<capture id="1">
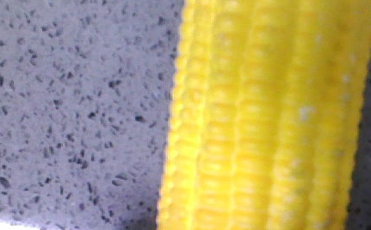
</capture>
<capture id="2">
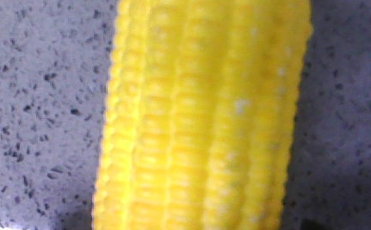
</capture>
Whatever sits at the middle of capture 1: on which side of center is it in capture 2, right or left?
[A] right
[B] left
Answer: [B] left
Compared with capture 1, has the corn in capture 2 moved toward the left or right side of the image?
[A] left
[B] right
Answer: [A] left
